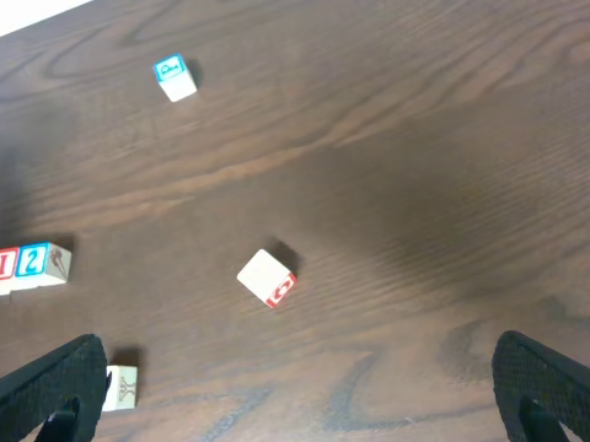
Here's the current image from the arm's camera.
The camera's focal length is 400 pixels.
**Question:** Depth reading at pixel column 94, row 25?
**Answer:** About 50.3 cm.

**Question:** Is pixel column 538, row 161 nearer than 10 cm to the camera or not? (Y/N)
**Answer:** N

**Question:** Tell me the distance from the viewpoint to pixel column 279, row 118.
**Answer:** About 39.1 cm from the camera.

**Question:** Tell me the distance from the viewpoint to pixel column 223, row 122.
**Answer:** Roughly 40.3 cm.

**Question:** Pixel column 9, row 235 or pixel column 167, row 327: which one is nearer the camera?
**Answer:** Pretty sure it's pixel column 167, row 327.

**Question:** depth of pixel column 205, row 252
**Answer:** Estimated at 35.0 cm.

